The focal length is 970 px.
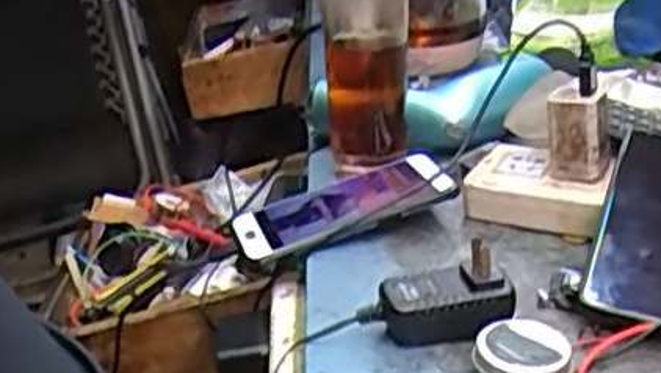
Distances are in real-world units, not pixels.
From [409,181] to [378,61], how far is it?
0.098 m

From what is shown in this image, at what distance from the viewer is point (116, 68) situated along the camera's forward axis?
2.062 m

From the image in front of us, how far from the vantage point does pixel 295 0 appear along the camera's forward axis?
1579 millimetres

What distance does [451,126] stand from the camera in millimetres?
778

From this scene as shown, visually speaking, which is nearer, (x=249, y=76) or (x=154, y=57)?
(x=249, y=76)

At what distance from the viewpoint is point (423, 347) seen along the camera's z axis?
1.770 feet

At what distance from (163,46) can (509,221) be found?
1.506 meters

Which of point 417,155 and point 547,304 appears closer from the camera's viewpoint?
point 547,304

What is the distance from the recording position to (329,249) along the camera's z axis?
657mm

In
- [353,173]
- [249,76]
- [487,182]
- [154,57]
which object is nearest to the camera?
[487,182]

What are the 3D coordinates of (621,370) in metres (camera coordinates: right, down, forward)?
(0.158, 0.100, 0.524)

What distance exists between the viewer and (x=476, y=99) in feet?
2.548

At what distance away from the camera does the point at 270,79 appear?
1553mm

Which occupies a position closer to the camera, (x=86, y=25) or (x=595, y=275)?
(x=595, y=275)

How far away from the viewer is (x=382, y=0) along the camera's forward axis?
0.738m

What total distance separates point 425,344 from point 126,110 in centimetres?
161.5

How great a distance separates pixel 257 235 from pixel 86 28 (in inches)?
59.92

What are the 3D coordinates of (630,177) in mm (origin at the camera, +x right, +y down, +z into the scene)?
(194, -6, 621)

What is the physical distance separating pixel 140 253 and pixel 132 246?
15 mm

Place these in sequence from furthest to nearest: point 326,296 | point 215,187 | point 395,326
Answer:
point 215,187 > point 326,296 > point 395,326

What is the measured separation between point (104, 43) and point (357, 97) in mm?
1407

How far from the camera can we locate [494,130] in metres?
0.772

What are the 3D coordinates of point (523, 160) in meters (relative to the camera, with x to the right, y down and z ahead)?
(0.138, -0.018, 0.690)
